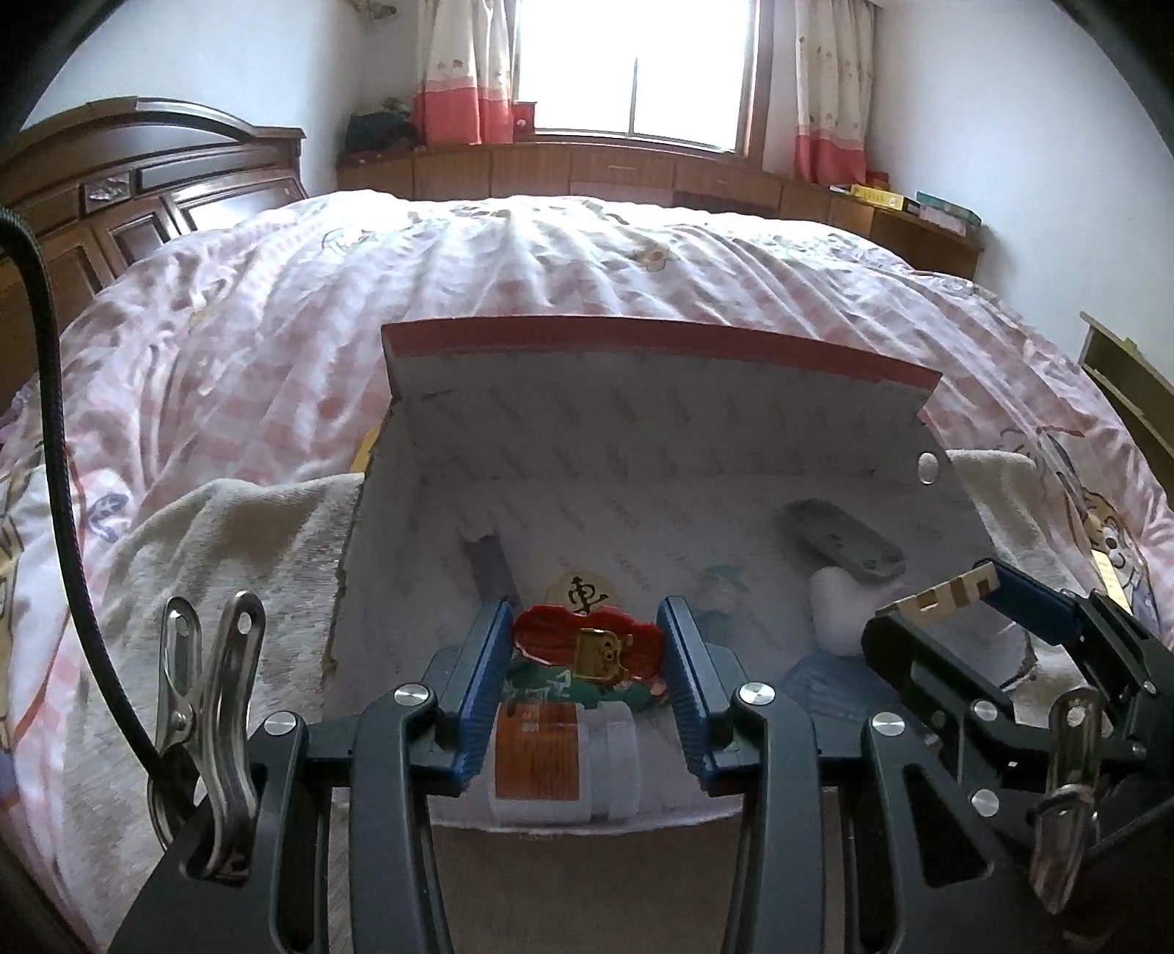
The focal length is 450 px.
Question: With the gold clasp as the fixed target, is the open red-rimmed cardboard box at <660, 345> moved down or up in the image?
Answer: Down.

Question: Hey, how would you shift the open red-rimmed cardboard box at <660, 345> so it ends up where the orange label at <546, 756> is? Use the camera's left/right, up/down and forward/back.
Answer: Left: 4.1 cm; down: 13.2 cm; back: 6.7 cm.

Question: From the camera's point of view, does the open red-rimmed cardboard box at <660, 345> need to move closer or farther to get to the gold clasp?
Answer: Closer.

